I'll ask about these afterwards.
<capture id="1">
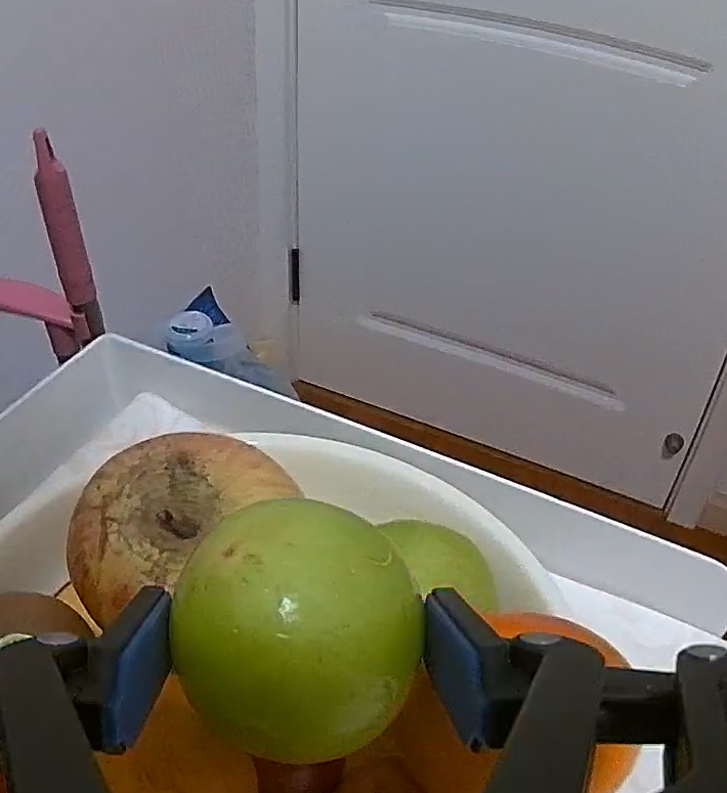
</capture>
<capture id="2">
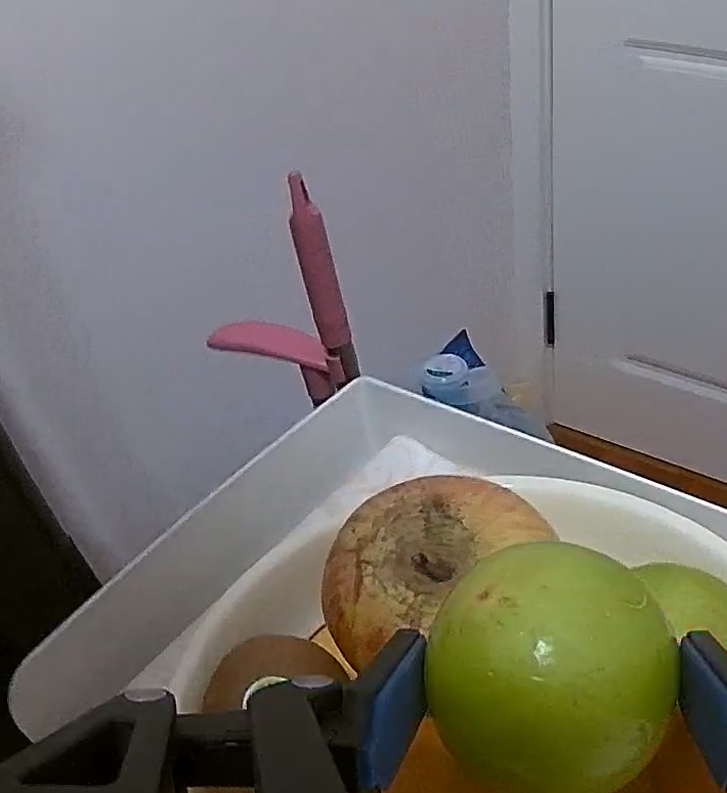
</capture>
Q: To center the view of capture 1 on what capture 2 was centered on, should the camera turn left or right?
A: Left
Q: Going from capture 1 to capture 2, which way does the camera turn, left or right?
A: Left
